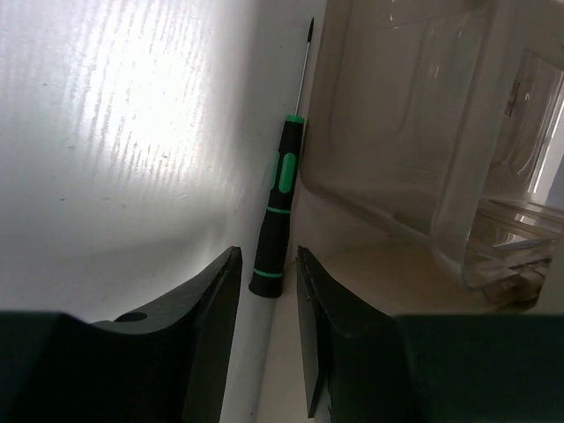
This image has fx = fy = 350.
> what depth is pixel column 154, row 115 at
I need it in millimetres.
142mm from the camera.
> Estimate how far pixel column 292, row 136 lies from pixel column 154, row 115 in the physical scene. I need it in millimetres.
67mm or so.
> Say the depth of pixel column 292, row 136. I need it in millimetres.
Close to 177mm.
